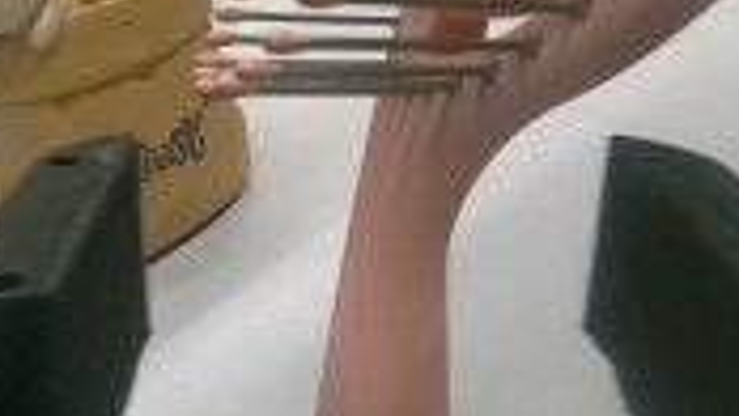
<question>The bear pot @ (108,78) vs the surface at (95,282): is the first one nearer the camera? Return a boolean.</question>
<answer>False</answer>
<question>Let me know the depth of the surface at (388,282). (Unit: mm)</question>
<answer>96 mm.</answer>
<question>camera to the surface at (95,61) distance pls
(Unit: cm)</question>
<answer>22.9 cm.</answer>
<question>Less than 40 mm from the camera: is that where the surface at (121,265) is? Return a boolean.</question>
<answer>False</answer>
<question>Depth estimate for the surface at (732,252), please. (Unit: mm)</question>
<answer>84 mm.</answer>
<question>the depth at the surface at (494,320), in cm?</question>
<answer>23.2 cm.</answer>
